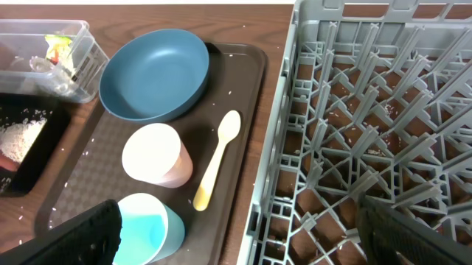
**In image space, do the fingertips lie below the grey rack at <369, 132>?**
Yes.

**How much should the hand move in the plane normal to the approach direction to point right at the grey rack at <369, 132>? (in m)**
0.151 meters to the right and 0.041 meters down.

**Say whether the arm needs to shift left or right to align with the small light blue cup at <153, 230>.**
Left.

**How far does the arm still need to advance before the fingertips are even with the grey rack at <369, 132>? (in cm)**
17.0 centimeters.

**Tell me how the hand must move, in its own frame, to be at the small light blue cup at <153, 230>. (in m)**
0.113 meters to the left, 0.192 meters down and 0.171 meters forward.

